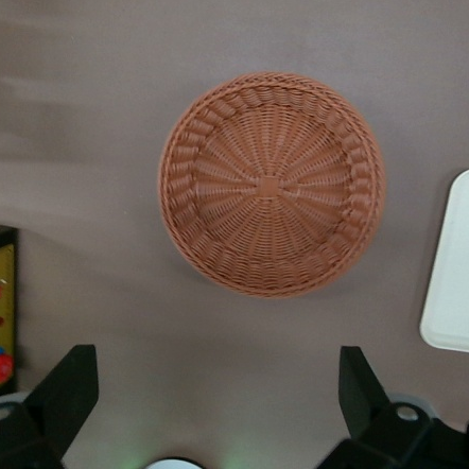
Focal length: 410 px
to point at the basket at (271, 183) how must the gripper move in left right and up down
[centimetres] Roughly is fine. Return JSON. Use signs: + is right and down.
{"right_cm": 4, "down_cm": -3}
How far does the camera sit from the basket (centimetres)? Roughly is fine. Return JSON.
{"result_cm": 57}
